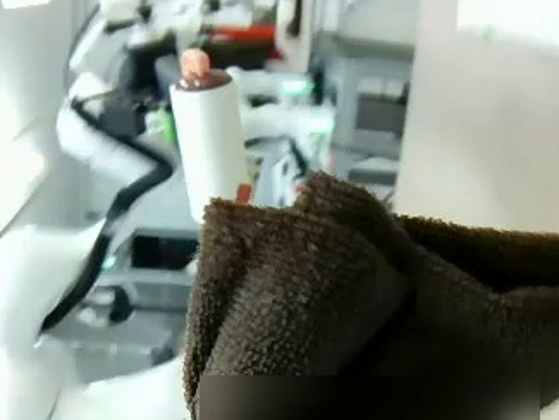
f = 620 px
depth at the cloth @ 406,291 = 0.13 m
the point at 47,123–the point at 265,186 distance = 2.37 m
the point at 327,64–the cloth @ 406,291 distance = 2.32 m
the point at 312,203–the point at 360,116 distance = 2.45 m
